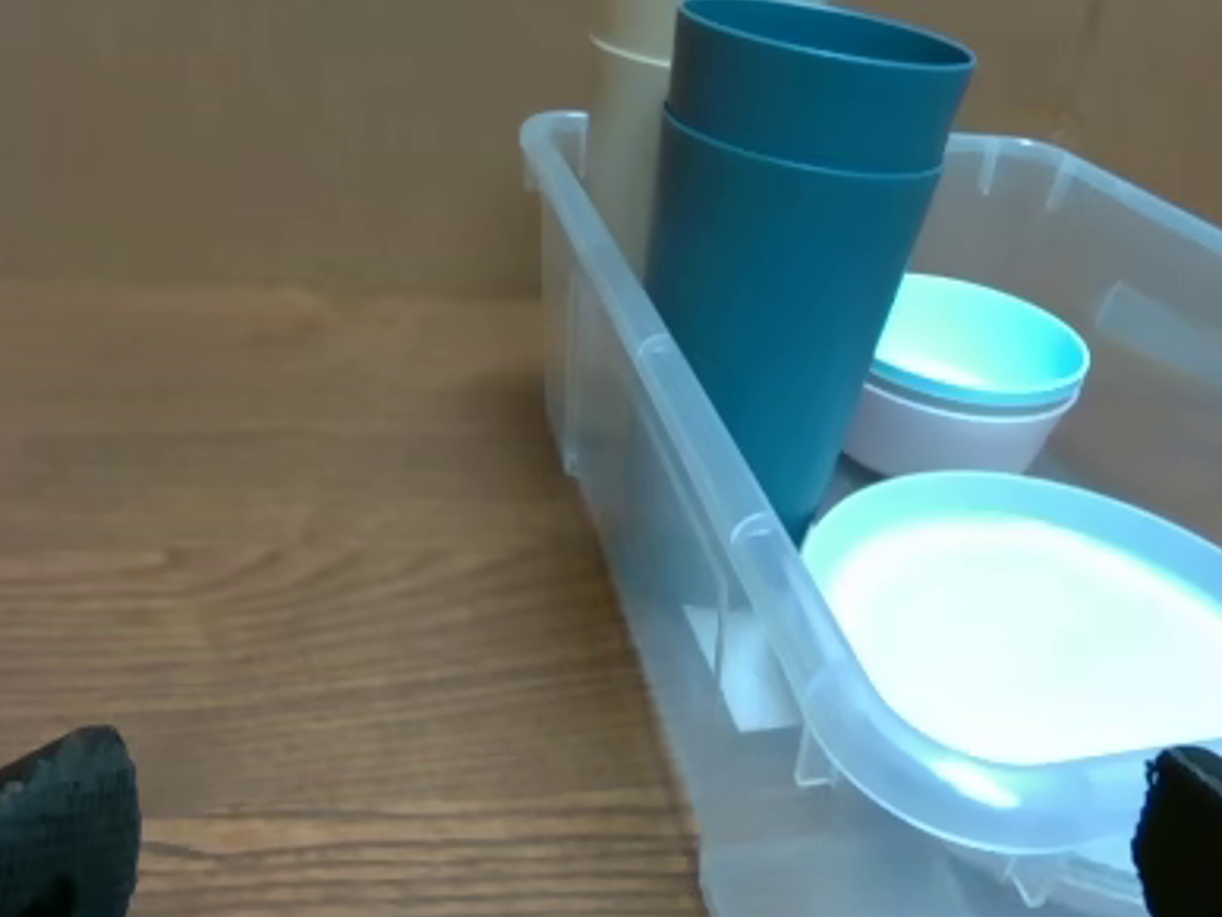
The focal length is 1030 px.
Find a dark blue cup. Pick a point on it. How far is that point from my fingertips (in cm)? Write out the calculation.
Where the fingertips would meet: at (635, 781), depth ≈ 9.5 cm
Dark blue cup: at (820, 86), depth ≈ 27.1 cm
Ahead = object depth - fingertip depth = 27.1 - 9.5 = 17.6 cm
Right of the fingertips ≈ 4.7 cm
Down from the fingertips ≈ -12.2 cm
Distance = √(ahead² + right² + down²) = √(17.6² + 4.7² + (-12.2)²) = 21.9 cm
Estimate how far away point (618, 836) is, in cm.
28.9
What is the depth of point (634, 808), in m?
0.298
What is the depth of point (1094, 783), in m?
0.152
